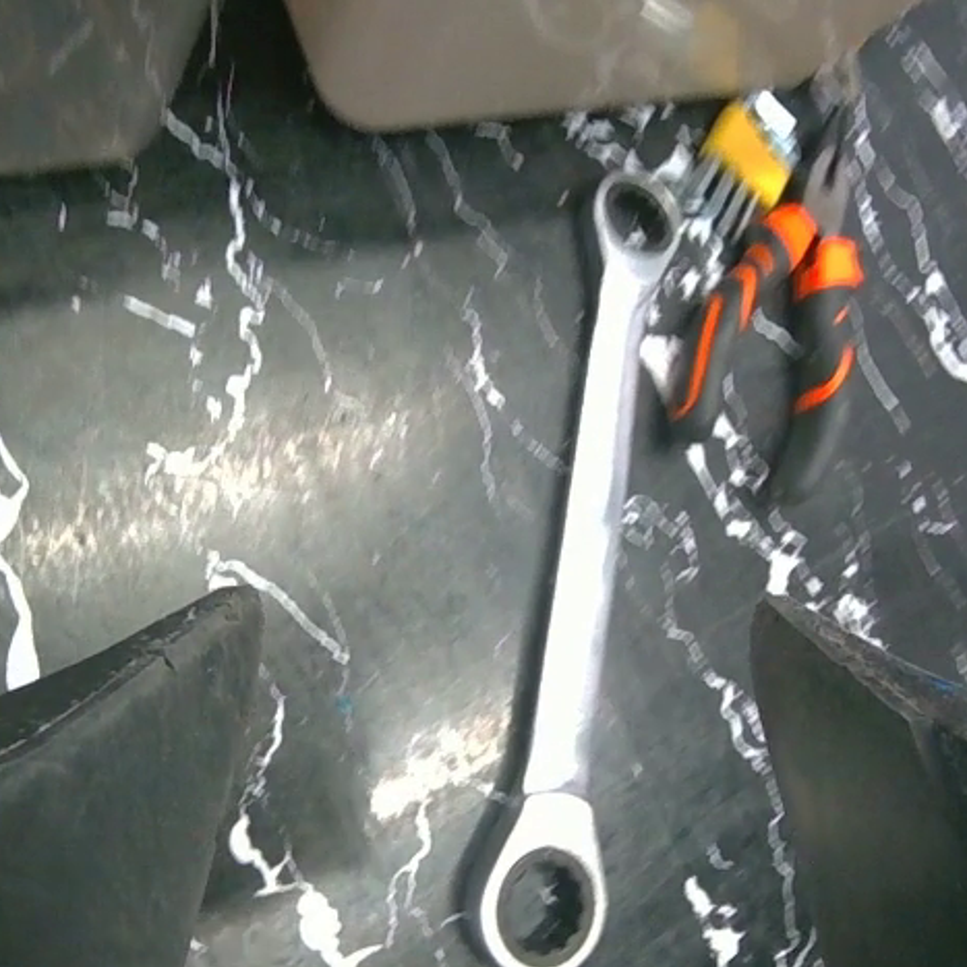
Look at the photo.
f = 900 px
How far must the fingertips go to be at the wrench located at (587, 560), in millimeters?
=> 104
